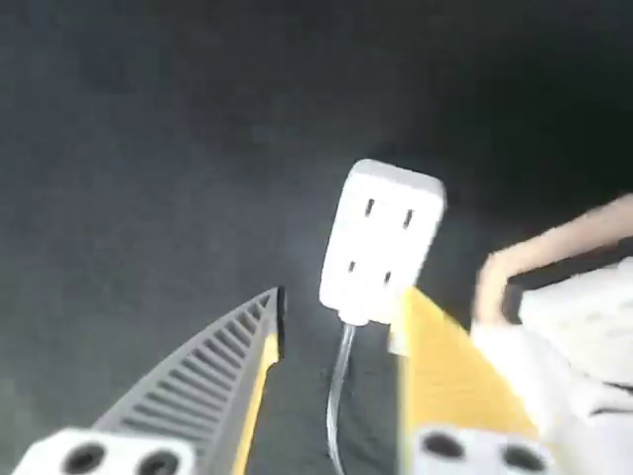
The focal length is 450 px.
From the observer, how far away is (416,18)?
0.468 feet

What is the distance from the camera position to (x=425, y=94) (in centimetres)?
14.9

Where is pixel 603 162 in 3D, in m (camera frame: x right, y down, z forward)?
(0.092, -0.024, 0.144)

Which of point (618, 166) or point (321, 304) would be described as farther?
point (321, 304)

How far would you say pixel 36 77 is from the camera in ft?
0.584

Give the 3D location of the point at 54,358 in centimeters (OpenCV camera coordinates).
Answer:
(-13.0, 6.0, 22.3)

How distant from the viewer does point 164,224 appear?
0.611ft

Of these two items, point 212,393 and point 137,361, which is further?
point 137,361

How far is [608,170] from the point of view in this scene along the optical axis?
14.4 cm

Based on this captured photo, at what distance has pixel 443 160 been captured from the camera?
154 millimetres

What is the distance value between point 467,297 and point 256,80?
111 millimetres

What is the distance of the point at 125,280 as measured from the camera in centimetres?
19.9

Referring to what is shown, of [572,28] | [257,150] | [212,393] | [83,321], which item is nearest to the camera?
[212,393]

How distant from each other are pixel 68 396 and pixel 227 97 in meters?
0.175

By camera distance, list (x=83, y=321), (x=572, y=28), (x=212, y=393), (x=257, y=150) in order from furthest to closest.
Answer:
(x=83, y=321)
(x=257, y=150)
(x=572, y=28)
(x=212, y=393)

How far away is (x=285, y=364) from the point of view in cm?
19.6

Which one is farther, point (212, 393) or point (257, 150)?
point (257, 150)

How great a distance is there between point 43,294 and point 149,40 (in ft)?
0.424

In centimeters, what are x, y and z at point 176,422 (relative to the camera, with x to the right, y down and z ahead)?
(-2.7, 3.5, 8.5)

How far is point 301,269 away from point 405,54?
87mm

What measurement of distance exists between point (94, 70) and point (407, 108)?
11.9 cm

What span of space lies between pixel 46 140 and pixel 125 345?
0.097 metres

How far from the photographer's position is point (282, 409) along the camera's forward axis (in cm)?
20.4
